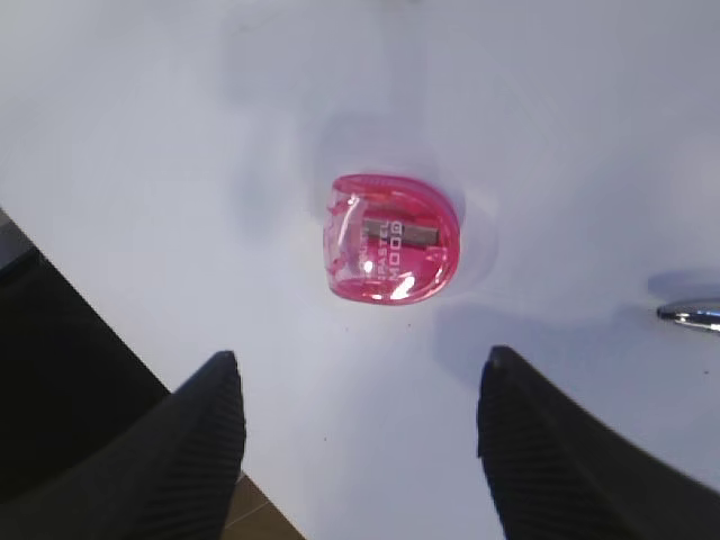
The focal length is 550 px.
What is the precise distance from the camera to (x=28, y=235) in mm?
202

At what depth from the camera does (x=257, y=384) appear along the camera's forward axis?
20.3cm

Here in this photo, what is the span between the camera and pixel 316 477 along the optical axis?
0.211 meters

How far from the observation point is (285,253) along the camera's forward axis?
186mm

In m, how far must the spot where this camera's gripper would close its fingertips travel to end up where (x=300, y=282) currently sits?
0.072

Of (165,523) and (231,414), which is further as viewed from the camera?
(231,414)

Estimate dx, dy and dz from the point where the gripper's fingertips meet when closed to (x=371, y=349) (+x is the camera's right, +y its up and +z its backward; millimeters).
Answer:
(4, -9, -70)

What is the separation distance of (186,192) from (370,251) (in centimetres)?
6.9

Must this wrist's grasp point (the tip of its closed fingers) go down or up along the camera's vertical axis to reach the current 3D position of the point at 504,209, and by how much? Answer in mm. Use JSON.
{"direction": "up", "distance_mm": 37}

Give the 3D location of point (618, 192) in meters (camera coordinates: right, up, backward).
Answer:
(0.074, 0.016, -0.162)

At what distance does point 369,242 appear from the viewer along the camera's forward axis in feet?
0.532

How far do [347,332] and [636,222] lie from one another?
97mm

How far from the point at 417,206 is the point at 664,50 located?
0.078m

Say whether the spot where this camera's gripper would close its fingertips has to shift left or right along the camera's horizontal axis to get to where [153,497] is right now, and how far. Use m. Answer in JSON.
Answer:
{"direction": "left", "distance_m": 0.026}

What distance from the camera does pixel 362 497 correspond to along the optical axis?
0.687 feet

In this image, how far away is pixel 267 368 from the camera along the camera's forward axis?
0.659 ft

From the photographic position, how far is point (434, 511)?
0.673 feet

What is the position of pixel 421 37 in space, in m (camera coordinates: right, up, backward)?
(0.017, 0.061, -0.159)

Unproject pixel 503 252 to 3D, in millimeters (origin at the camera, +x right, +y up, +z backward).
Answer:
(44, -1, -173)

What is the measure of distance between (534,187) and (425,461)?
0.345 feet

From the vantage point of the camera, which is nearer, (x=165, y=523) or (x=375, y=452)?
(x=165, y=523)

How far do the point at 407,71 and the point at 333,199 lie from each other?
4.3cm

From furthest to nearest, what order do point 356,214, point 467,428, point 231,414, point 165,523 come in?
point 467,428 > point 356,214 > point 231,414 > point 165,523

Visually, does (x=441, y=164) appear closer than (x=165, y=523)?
No

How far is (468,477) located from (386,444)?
0.031 metres

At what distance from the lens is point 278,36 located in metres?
0.167

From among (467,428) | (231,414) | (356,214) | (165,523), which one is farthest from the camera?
(467,428)
